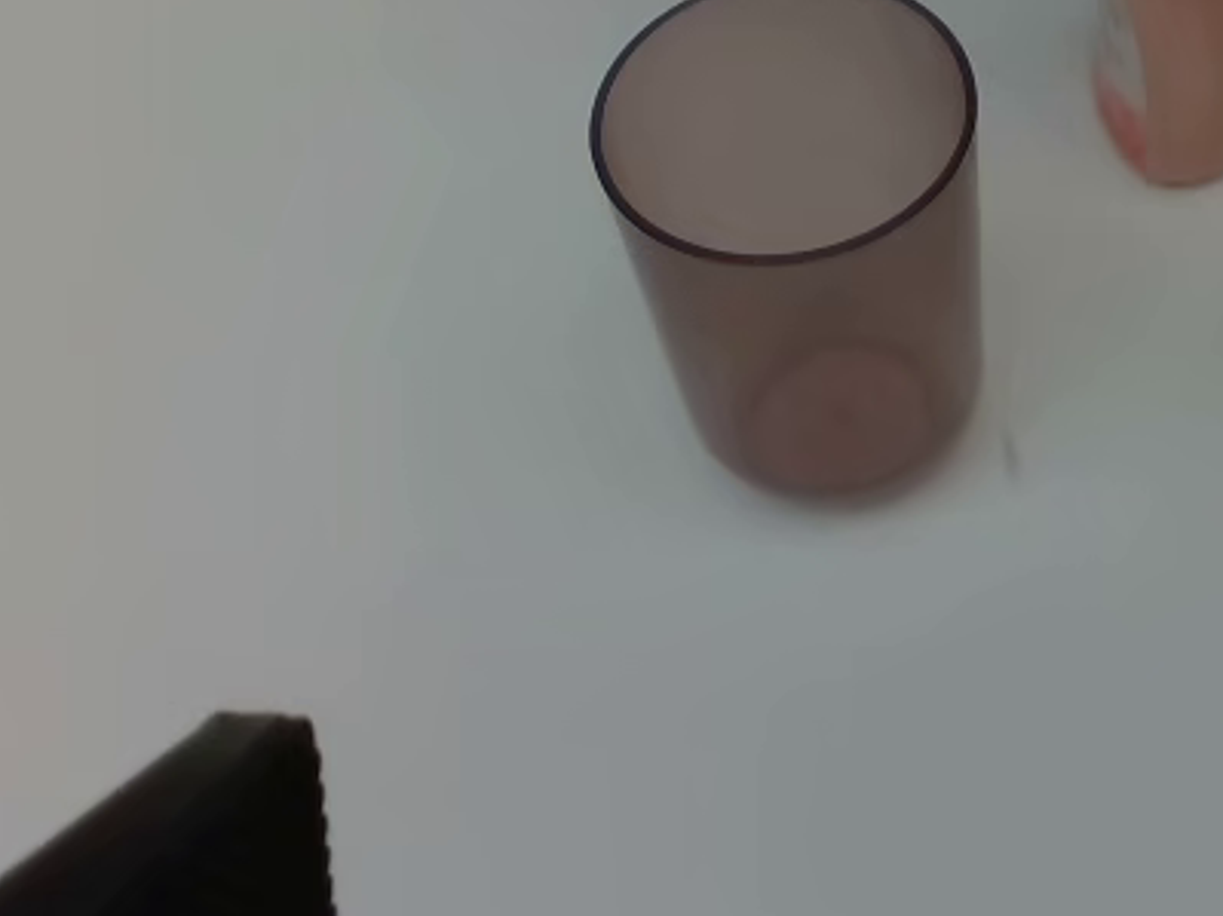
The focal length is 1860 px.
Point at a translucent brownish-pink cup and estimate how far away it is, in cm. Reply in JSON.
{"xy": [786, 121], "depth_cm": 38.2}
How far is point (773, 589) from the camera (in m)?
0.400
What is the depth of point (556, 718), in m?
0.385
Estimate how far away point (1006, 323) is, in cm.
43.7
